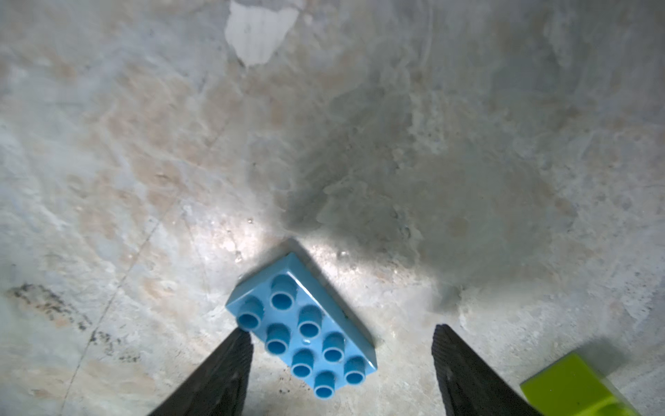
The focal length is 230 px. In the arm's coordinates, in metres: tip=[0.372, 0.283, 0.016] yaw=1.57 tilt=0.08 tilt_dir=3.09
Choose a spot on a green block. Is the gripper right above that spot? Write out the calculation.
Green block: at (566, 390)
Spot straight below the gripper: (340, 338)
Gap right in the image: about 0.105 m
Gap up in the image: about -0.031 m
Image right, in the arm's axes = (cos(yaw), sin(yaw)) = (cos(1.57), sin(1.57)) = (0.001, 1.000)
Image up, in the arm's axes = (-sin(yaw), cos(yaw)) = (-1.000, 0.001)
Move = gap right * image right + gap up * image up = 0.105 * (0.001, 1.000) + (-0.031) * (-1.000, 0.001) = (0.031, 0.105) m
New position = tip + move = (0.372, 0.283) + (0.031, 0.105) = (0.403, 0.388) m
Length of the move = sqrt(0.031^2 + 0.105^2) = 0.109 m
Lined up (within 0.02 m)? 0.109 >= 0.02, so no
